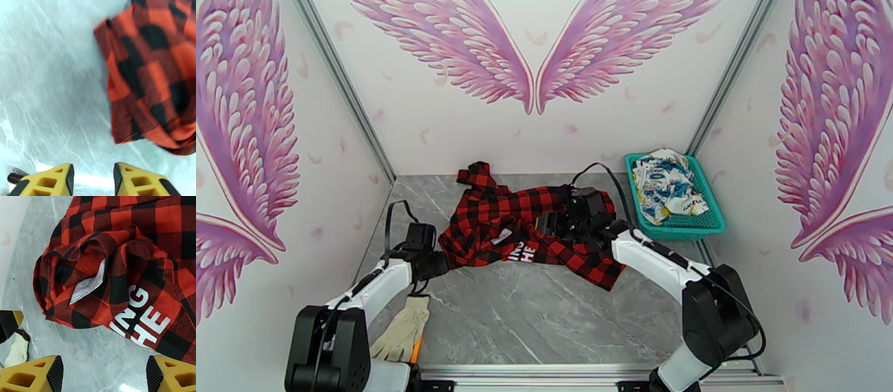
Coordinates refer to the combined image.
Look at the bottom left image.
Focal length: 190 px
Query: Estimate how far the white label located at (x=88, y=287) sits to the left or right of the gripper tips. Answer in inches.
Result: left: 0.8
Query: how far ahead of the gripper tips is the white label located at (x=88, y=287) along its axis
Answer in inches.
Result: 6.1
